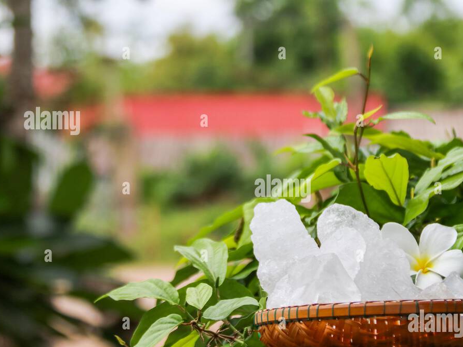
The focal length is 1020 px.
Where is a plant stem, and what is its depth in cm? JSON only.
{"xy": [359, 135], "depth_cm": 108.6}
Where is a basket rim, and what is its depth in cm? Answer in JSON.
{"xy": [379, 308], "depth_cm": 87.1}
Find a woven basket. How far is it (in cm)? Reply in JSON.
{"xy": [376, 330], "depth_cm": 88.1}
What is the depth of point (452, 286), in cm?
94.1
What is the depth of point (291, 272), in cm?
95.0
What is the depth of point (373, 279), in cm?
94.2
